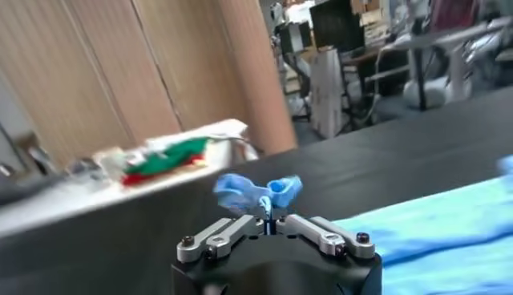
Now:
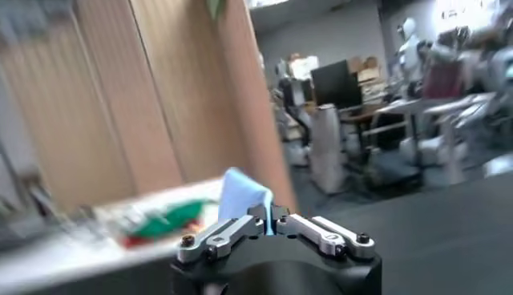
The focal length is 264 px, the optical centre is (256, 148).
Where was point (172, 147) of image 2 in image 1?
[167, 96]
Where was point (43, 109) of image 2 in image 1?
[24, 63]
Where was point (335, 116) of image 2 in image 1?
[336, 58]
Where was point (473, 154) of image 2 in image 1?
[477, 94]
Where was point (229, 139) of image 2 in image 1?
[226, 86]
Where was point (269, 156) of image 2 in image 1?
[269, 100]
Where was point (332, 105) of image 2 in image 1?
[332, 46]
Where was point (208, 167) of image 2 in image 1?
[207, 117]
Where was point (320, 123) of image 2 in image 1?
[320, 68]
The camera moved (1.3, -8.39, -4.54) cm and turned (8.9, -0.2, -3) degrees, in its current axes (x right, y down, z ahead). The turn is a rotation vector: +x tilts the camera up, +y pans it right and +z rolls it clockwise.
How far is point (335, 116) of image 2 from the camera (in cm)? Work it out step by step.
Match in image 1: (336, 58)
Lens distortion: small
Corrected for the turn = (336, 58) rotated by (-8.9, 0.2, 3) degrees = (337, 106)
Disparity in y = 106 - 116 = -10 px
Pixels from centre = 106 - 148 = -42 px
Depth = (focal length * move down - pixels from centre * move ahead) / disparity = (264 * (-8.39) - (-42) * (-4.54)) / (-10) = (-2214.96 - 190.68) / (-10) = -2405.64 / (-10) = 240.6 cm
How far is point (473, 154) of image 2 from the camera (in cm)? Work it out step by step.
Match in image 1: (477, 94)
Lens distortion: small
Corrected for the turn = (477, 94) rotated by (-8.9, 0.2, 3) degrees = (476, 147)
Disparity in y = 147 - 154 = -7 px, too small to triangulate
Estimated depth ≈ 271.9 cm
